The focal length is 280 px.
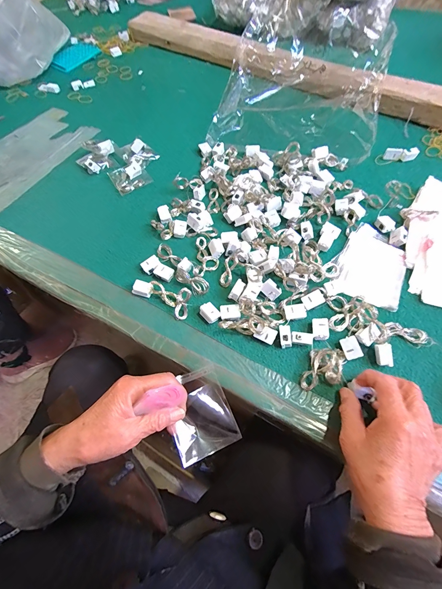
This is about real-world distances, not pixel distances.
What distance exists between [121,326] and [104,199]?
265 millimetres

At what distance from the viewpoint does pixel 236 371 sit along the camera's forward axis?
0.352 metres

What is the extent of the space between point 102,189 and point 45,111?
0.364m

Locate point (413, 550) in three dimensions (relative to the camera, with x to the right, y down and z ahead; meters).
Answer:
(0.147, 0.197, 0.210)

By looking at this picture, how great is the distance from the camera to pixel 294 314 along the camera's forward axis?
373mm

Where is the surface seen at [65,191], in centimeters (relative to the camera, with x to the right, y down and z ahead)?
(-29.6, -19.5, 52.9)

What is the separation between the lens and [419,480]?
24.4 centimetres

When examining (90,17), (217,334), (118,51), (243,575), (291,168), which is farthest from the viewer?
(90,17)

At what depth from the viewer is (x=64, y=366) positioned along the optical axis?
0.478 m

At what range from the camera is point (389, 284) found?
0.396 metres

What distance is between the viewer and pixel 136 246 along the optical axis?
456 mm

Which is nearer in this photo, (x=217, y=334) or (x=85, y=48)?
(x=217, y=334)

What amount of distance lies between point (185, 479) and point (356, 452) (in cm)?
67.3

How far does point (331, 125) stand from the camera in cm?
57.2

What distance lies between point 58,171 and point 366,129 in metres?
0.603

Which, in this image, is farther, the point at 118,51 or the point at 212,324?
the point at 118,51

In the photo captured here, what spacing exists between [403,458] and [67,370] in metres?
0.486

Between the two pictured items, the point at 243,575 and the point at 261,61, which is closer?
the point at 243,575

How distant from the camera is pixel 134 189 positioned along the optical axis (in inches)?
20.54

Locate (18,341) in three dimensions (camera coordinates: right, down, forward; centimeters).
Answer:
(-53.3, 12.5, 72.0)

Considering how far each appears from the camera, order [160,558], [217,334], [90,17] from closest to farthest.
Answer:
1. [160,558]
2. [217,334]
3. [90,17]

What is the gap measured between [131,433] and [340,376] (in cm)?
23.8

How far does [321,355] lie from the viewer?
34.1 centimetres
